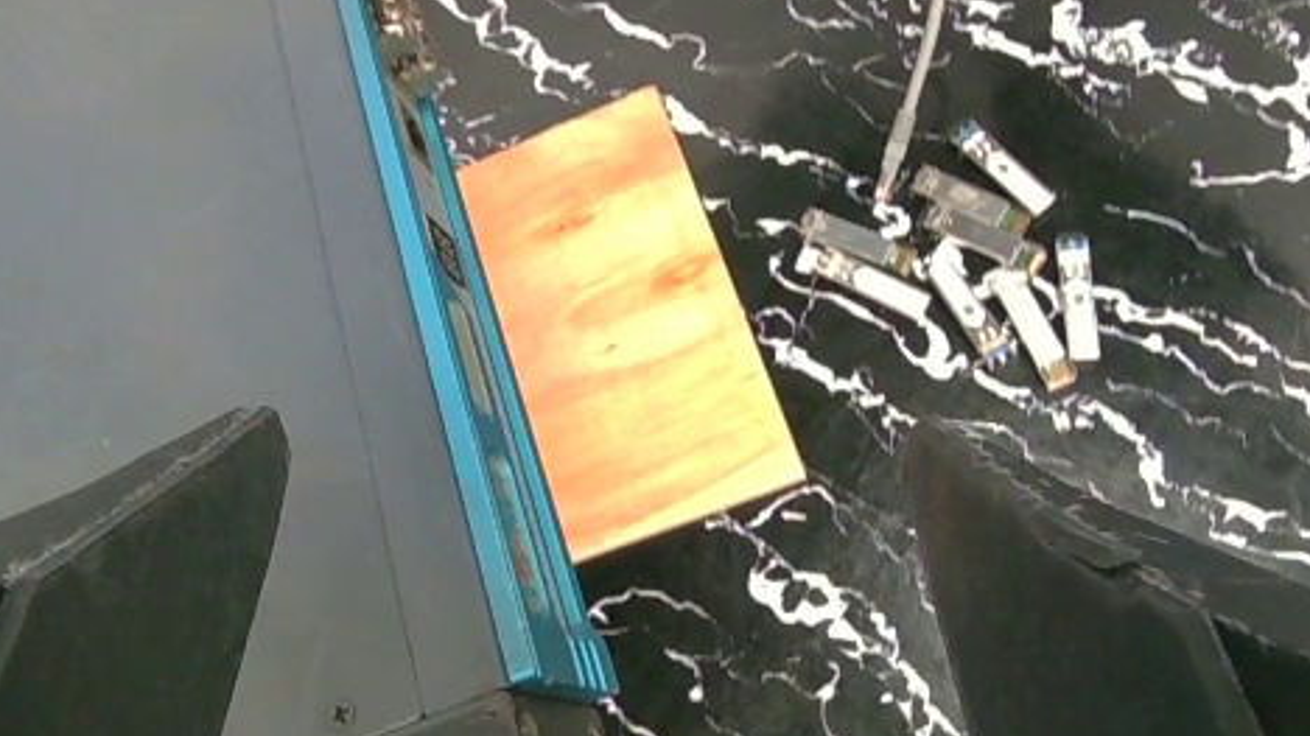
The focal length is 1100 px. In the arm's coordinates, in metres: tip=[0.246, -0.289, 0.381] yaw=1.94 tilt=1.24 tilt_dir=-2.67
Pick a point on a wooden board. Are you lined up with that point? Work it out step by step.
Wooden board: at (656, 418)
Spot straight below the gripper: (830, 642)
Error right in the picture ≈ -0.075 m
Error up in the picture ≈ 0.102 m
Picture right, in the arm's axes = (cos(yaw), sin(yaw)) = (cos(1.94), sin(1.94)) = (-0.361, 0.933)
Picture up, in the arm's axes = (-sin(yaw), cos(yaw)) = (-0.933, -0.361)
Move = error right × picture right + error up × picture up = -0.075 × (-0.361, 0.933) + 0.102 × (-0.933, -0.361) = (-0.068, -0.107) m
Goal = tip + move = (0.246, -0.289) + (-0.068, -0.107) = (0.178, -0.396) m
Distance to move = √((-0.068)² + (-0.107)²) = 0.127 m
Lined up (within 0.02 m)? 0.127 ≥ 0.02, so no
